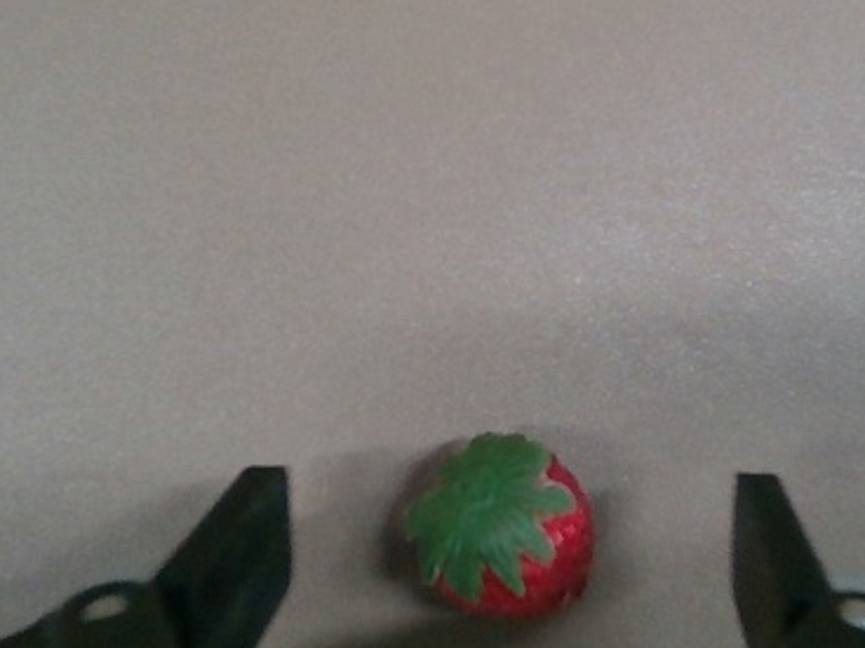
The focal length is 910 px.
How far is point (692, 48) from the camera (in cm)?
20.8
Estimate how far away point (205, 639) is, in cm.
11.9
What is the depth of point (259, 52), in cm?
18.3
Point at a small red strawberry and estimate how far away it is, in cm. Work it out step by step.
Location: (501, 534)
Opposite edges: (407, 525), (591, 525)
Size in the image = 591 - 407 = 184 px
Real size ≈ 3.1 cm
Distance from the camera = focal length * real size / size in the image = 910 * 3.1 / 184 = 15.3 cm
